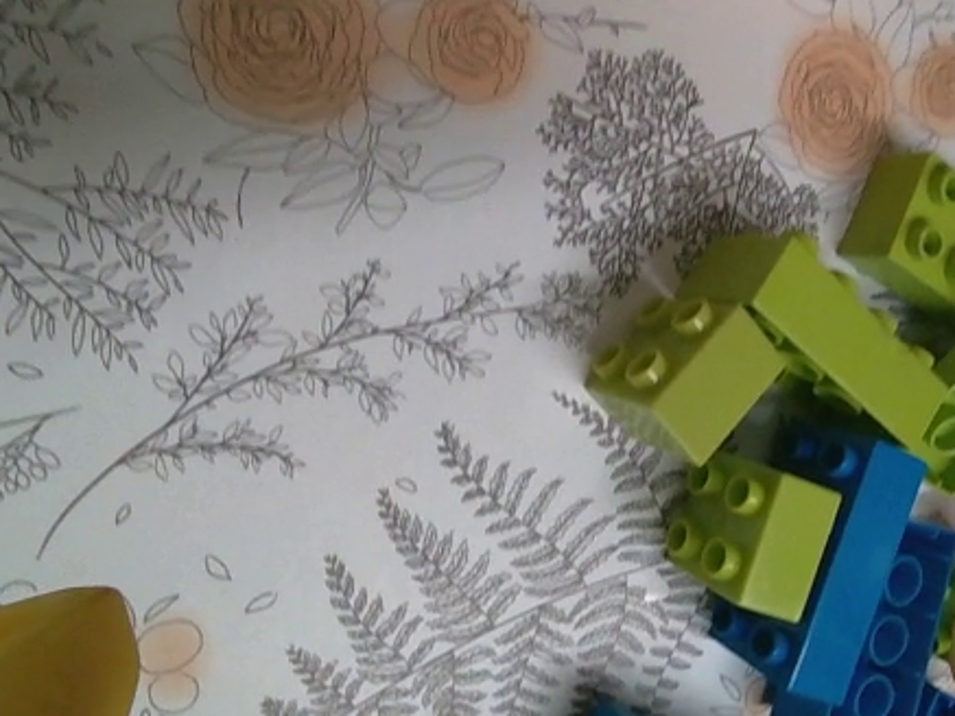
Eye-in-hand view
Query: If the gripper moves left in the camera's view, relative to the lime green bricks at <814, 341> is it heading away from it or toward it?
Result: Away from it
Query: If the photo were a map with north at the top, would the blue bricks at <870, 590> be south of the lime green bricks at <814, 341>?
Result: Yes
Query: Would a person facing the camera need to reach to their right to get the blue bricks at <870, 590>?
Result: No
